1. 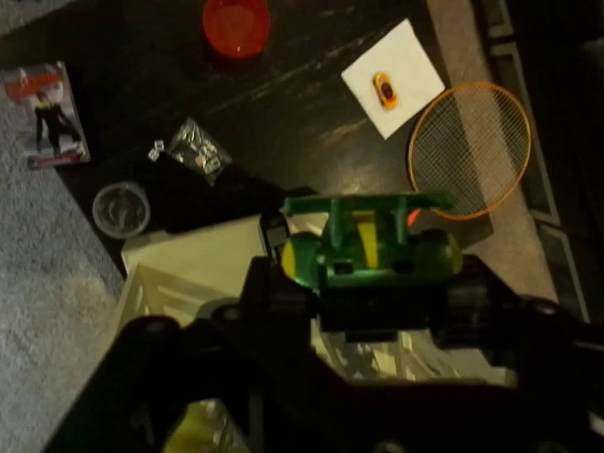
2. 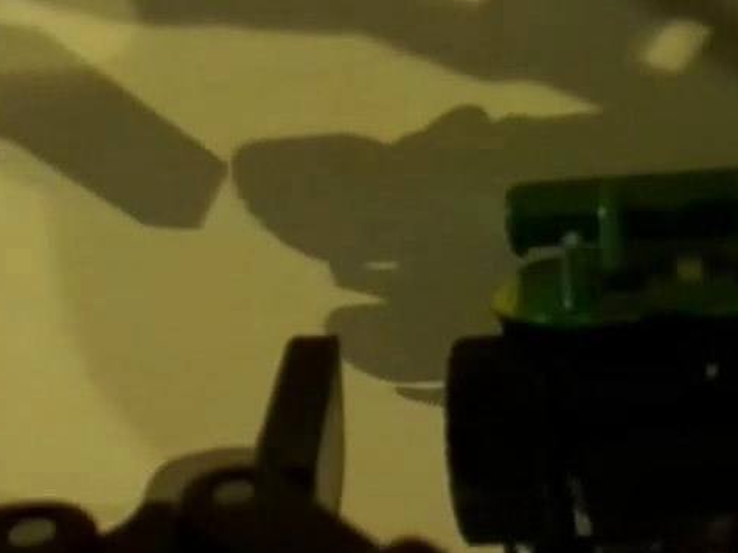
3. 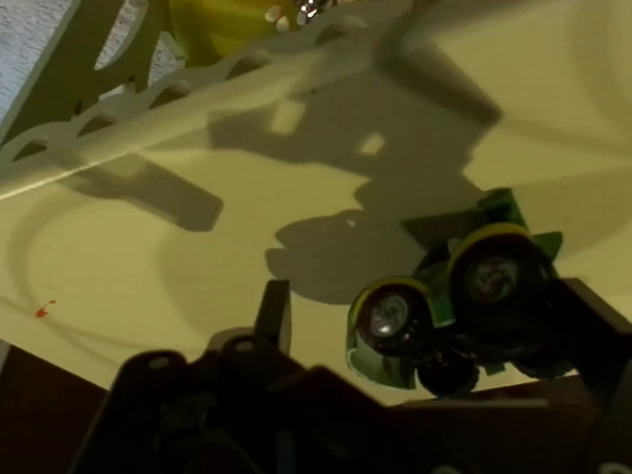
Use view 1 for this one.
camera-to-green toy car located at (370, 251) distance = 14.8 centimeters.
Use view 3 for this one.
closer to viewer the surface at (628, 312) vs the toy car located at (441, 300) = The toy car located at (441, 300).
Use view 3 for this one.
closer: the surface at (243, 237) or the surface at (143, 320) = The surface at (243, 237).
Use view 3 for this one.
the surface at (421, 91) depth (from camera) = 13.5 centimeters.
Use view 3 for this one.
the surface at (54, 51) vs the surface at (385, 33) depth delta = 17.6 centimeters.
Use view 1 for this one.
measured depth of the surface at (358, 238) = 15.0 centimeters.
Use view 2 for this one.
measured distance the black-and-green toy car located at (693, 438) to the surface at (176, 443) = 12.4 centimeters.
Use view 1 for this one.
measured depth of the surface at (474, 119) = 105.5 centimeters.
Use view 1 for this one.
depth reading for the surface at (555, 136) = 134.5 centimeters.
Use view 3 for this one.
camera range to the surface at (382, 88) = 13.4 centimeters.
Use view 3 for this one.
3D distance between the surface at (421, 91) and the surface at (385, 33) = 1.9 centimeters.
